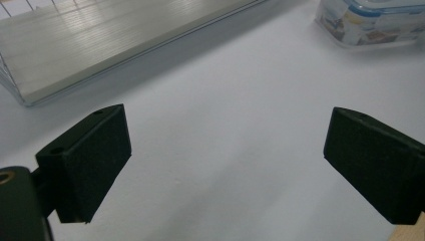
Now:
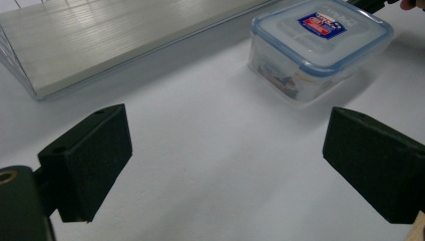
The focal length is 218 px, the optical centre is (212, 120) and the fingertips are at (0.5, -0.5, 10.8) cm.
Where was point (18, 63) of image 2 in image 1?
[7, 71]
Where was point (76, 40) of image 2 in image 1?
[65, 46]
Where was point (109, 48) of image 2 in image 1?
[98, 52]
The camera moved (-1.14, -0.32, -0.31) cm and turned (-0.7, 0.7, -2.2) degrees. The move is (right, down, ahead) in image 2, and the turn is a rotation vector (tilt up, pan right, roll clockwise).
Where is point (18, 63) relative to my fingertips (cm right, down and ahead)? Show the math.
Same point in image 1: (7, 71)
Lens distortion: small
Corrected for the turn = (7, 71) rotated by (0.7, -0.7, 2.2) degrees = (3, 60)
Shift in x = 3 - 18 = -15 px
Pixels from centre = 3 - 212 = -209 px
Depth = (focal length * move right - pixels from centre * move ahead) / shift = (218 * (-1.14) - (-209) * (-0.31)) / (-15) = (-248.52 - 64.79) / (-15) = -313.31 / (-15) = 20.9 cm
Right of the camera ≈ -18.8 cm
Down from the camera ≈ -5.5 cm
Offset = (right, down, depth) - fingertips = (-18.8, -5.5, 20.9) - (0.5, -0.5, 10.8) = (-19.3, -5.0, 10.1) cm
Between the fingers? no
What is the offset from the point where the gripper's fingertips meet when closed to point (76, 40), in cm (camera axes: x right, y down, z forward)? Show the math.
Same point in image 1: (65, 46)
Lens distortion: small
Corrected for the turn = (65, 46) rotated by (0.7, -0.7, 2.2) degrees = (63, 37)
Shift in x = 63 - 76 = -13 px
Pixels from centre = 63 - 212 = -149 px
Depth = (focal length * move right - pixels from centre * move ahead) / shift = (218 * (-1.14) - (-149) * (-0.31)) / (-13) = (-248.52 - 46.19) / (-13) = -294.71 / (-13) = 22.7 cm
Right of the camera ≈ -14.3 cm
Down from the camera ≈ -8.4 cm
Offset = (right, down, depth) - fingertips = (-14.3, -8.4, 22.7) - (0.5, -0.5, 10.8) = (-14.8, -7.9, 11.9) cm
Between the fingers? no
